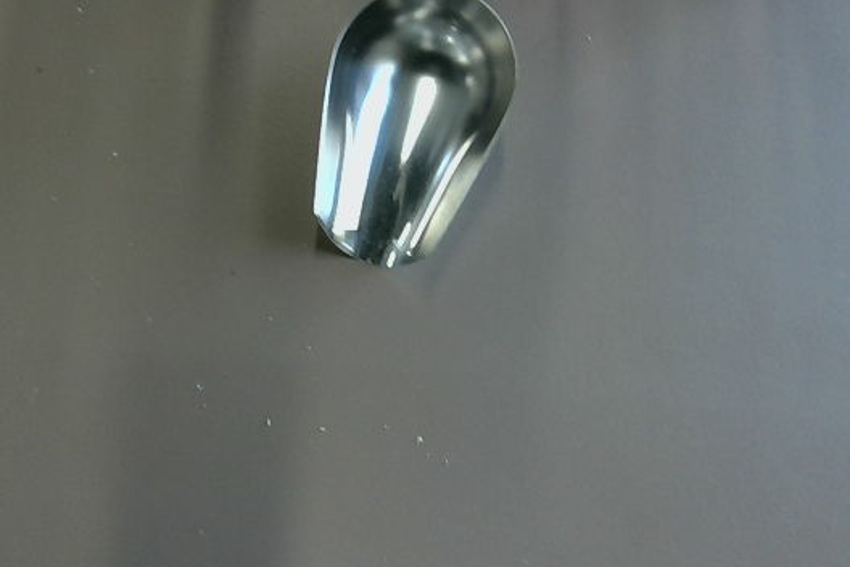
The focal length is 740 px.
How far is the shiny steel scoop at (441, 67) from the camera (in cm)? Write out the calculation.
Real size ≈ 9.3 cm
Edge pixels: (347, 27), (510, 98)
Size in the image = √((510 - 347)² + (98 - 27)²) = 178 px
Depth = focal length × real size / size in the image = 740 × 9.3 / 178 = 38.7 cm
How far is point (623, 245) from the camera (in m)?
0.405
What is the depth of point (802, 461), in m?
0.382
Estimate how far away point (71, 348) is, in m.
0.407
